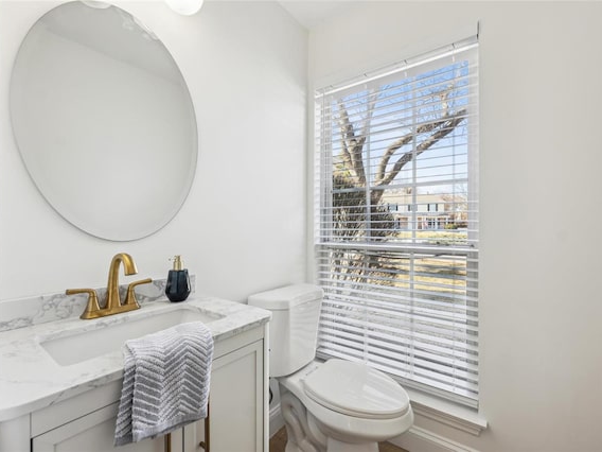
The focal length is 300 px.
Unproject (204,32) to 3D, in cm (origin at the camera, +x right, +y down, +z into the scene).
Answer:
(-43, -87, 139)

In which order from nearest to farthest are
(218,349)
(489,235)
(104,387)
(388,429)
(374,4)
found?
(104,387)
(218,349)
(388,429)
(489,235)
(374,4)

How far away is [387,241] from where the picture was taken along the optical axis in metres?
1.72

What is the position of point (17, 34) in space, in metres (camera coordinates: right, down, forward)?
(-0.82, -0.55, 0.92)

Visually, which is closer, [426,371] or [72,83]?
[72,83]

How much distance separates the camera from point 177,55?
4.23 ft

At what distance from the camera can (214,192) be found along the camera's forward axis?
1.43 metres

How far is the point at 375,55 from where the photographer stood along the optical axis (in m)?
1.71

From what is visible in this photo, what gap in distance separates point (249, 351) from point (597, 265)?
1355 mm

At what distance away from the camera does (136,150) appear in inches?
46.7

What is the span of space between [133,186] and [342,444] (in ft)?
4.33

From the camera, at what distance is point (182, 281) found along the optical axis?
1.19 m

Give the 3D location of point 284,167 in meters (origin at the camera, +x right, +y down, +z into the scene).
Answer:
(-0.10, -0.36, 1.83)

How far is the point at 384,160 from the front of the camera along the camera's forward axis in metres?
1.74

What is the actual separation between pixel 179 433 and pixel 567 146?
66.8 inches

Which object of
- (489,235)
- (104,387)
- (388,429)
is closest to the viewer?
(104,387)

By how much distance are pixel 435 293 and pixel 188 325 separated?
1.24 meters

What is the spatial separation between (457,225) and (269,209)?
1.00 meters

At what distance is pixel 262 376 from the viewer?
1051 millimetres

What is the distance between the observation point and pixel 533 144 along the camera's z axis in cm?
126

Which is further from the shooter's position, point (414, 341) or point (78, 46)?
point (414, 341)

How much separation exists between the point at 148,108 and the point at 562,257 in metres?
1.78

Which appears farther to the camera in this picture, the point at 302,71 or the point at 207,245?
the point at 302,71
